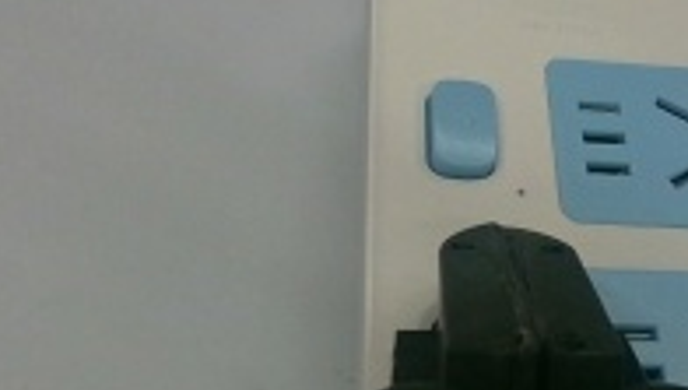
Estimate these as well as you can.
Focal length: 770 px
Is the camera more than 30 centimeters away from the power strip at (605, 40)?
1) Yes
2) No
2
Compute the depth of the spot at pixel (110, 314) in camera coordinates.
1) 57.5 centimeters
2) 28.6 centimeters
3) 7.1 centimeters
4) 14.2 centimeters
4
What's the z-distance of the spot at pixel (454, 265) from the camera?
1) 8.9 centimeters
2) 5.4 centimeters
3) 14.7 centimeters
1
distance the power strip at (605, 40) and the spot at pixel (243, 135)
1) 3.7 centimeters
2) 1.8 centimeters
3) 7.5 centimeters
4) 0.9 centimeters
3
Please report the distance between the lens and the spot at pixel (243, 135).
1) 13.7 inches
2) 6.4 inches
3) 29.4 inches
2
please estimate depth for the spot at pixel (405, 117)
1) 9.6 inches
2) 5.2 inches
2
